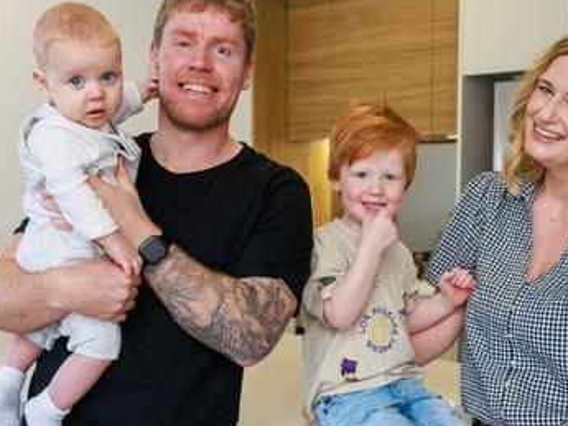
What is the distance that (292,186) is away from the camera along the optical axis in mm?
1356

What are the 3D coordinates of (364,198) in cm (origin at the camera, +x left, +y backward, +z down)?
(-15, -143, -3)

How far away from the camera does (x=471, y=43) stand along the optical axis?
324 cm

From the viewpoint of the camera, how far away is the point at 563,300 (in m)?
1.20

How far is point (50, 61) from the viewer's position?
1331 mm

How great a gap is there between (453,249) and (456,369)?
702mm

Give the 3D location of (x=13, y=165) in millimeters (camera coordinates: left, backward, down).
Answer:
(1176, -3529, -205)

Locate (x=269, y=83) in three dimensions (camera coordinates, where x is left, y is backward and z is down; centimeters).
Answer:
(7, -419, -68)

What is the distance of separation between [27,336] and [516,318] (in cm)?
83

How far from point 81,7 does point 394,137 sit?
1.90 feet

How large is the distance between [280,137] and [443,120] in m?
1.03

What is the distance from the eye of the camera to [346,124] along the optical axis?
1459mm

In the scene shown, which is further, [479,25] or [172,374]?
[479,25]

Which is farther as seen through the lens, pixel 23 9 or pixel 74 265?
pixel 23 9

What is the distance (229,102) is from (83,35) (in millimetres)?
260

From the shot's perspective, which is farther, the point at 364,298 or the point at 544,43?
the point at 544,43

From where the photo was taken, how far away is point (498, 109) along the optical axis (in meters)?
3.24

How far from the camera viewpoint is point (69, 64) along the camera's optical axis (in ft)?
4.33

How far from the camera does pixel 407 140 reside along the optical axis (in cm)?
145

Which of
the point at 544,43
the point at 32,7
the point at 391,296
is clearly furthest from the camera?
the point at 32,7

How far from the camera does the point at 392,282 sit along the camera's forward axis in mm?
1499

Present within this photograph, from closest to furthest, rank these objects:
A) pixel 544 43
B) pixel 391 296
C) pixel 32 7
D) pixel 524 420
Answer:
1. pixel 524 420
2. pixel 391 296
3. pixel 544 43
4. pixel 32 7

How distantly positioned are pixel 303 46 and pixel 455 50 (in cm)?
94
